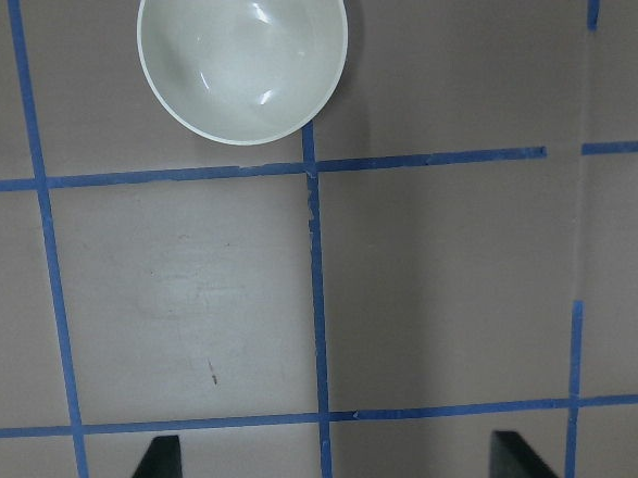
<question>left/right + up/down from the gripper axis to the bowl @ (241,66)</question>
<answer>58 millimeters left, 191 millimeters up</answer>
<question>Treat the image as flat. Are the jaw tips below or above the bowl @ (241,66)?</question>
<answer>Below</answer>
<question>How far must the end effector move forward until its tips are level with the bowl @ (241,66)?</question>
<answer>About 287 millimeters</answer>
